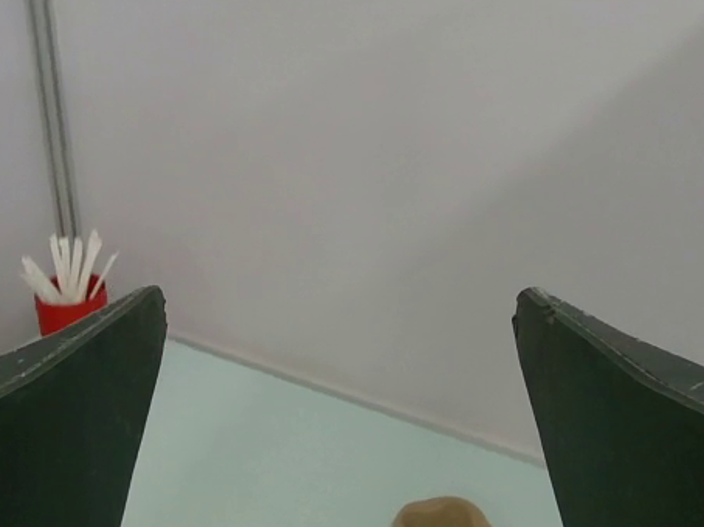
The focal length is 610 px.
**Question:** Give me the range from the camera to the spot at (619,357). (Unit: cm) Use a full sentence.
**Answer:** The spot at (619,357) appears at a camera distance of 9.7 centimeters.

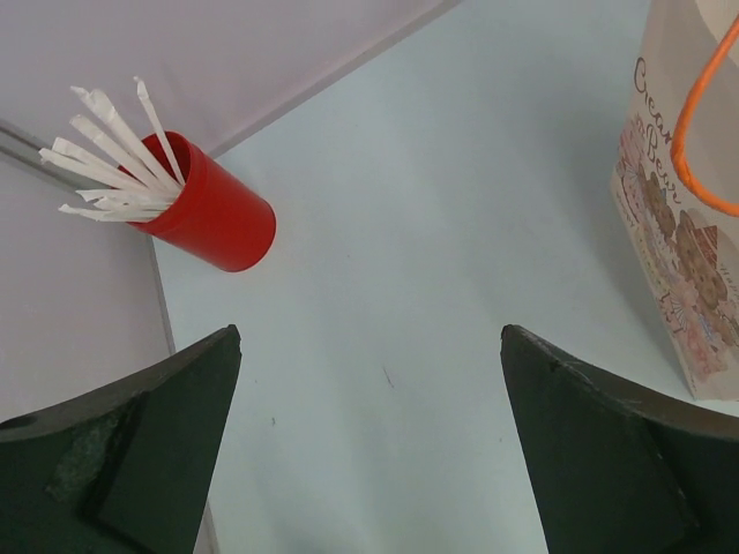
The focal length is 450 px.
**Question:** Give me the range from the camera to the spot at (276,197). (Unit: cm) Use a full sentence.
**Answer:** The spot at (276,197) appears at a camera distance of 58.2 centimeters.

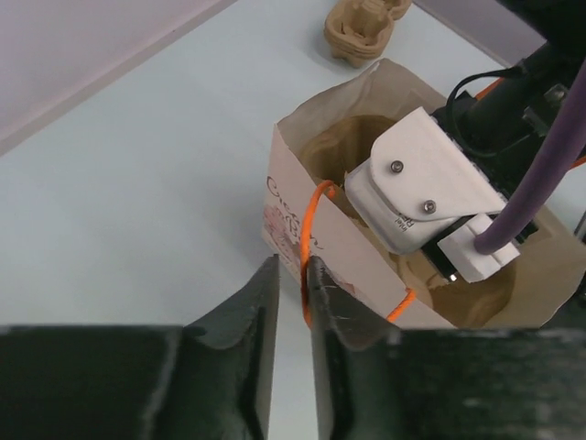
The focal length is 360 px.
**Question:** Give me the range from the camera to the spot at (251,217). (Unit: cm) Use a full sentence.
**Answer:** The spot at (251,217) appears at a camera distance of 50.0 centimeters.

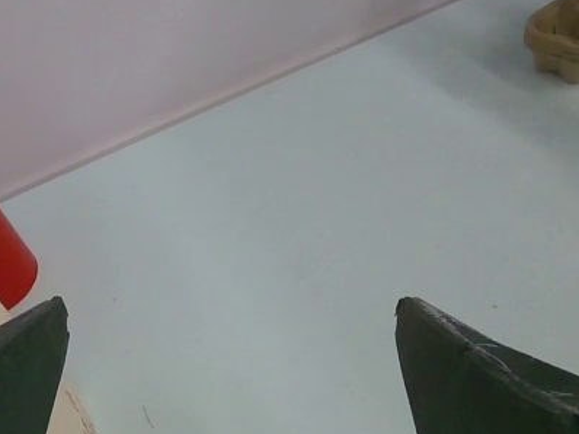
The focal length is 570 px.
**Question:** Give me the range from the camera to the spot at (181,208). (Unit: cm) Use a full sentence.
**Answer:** The spot at (181,208) appears at a camera distance of 67.2 centimeters.

